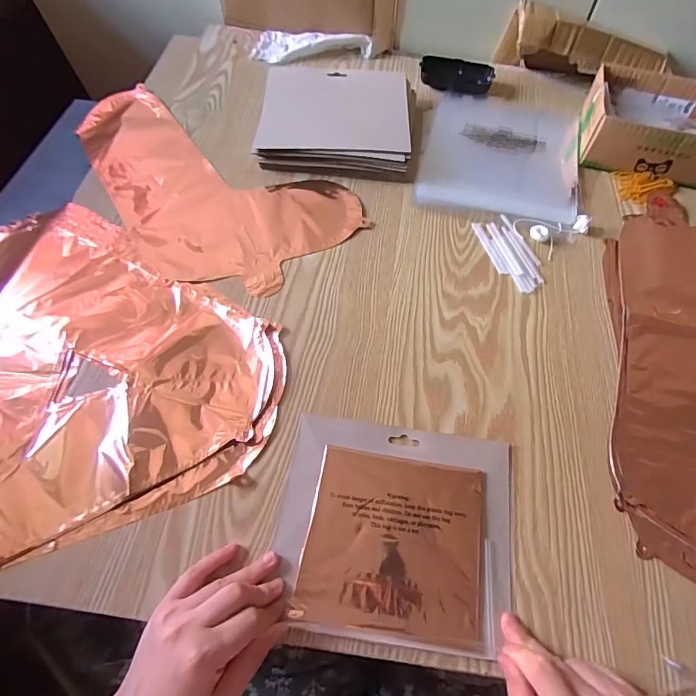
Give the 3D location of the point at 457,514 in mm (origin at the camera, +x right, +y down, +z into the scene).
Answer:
(94, 140, 353)

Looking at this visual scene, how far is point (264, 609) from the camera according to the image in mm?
320

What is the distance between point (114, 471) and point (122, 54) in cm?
96.4

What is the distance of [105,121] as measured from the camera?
62.0 centimetres

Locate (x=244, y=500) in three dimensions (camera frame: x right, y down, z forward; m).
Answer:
(-0.087, 0.131, 0.374)

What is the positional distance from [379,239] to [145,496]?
1.167 ft

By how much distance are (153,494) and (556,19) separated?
2.624ft

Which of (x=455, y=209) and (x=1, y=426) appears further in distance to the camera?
(x=455, y=209)

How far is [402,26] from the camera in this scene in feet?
2.178

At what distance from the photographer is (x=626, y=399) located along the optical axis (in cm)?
39.7

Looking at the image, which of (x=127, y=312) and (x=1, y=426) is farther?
(x=127, y=312)

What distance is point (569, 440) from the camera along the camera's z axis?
0.387 meters

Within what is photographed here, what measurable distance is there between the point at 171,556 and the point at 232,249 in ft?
1.050

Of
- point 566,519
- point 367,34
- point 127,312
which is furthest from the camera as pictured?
point 367,34

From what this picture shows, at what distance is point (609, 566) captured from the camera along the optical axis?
0.339m

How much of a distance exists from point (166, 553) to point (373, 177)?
18.47 inches

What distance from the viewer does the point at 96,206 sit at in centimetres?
54.3

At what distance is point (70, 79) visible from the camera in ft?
3.388

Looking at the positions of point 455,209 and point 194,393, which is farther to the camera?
point 455,209

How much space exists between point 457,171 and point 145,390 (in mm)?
460

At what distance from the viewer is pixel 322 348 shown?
0.439 m

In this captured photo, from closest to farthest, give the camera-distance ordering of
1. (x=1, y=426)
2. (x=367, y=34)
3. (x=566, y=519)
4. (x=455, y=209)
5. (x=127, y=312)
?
(x=566, y=519) < (x=1, y=426) < (x=127, y=312) < (x=455, y=209) < (x=367, y=34)

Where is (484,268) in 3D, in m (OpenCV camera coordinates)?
(0.162, -0.094, 0.478)
